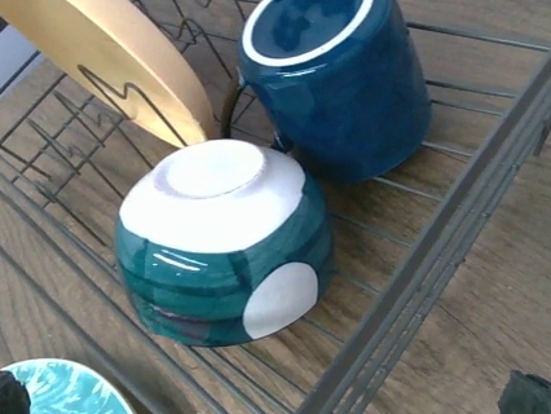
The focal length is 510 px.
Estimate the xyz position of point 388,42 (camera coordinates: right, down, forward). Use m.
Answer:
(0.052, -0.077, 0.239)

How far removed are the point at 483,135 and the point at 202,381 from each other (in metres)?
0.218

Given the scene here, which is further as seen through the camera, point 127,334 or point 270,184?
point 127,334

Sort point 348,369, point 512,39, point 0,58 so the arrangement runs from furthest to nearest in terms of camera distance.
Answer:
1. point 0,58
2. point 512,39
3. point 348,369

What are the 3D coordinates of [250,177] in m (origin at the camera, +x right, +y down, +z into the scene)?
(-0.012, -0.013, 0.228)

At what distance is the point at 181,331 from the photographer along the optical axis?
0.229 meters

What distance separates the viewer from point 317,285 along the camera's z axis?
0.242 meters

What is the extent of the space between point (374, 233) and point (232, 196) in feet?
0.351

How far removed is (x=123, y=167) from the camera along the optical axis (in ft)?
1.387

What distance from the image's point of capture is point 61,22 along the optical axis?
13.40 inches

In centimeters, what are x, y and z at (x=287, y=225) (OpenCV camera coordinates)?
(0.5, 0.8, 22.3)

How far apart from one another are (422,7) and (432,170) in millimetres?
153

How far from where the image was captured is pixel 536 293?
0.243 metres

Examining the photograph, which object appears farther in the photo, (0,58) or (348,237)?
(0,58)

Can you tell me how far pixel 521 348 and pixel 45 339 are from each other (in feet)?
0.993

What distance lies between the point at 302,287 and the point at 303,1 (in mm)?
144

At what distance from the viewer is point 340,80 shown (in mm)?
239

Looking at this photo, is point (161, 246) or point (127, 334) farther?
point (127, 334)

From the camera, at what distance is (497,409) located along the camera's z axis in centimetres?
22.2

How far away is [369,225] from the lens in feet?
0.974

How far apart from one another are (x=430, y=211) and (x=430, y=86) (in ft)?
0.321

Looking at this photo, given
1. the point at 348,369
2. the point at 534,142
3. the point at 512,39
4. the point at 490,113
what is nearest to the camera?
the point at 348,369

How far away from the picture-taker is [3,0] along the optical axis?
1.124 feet
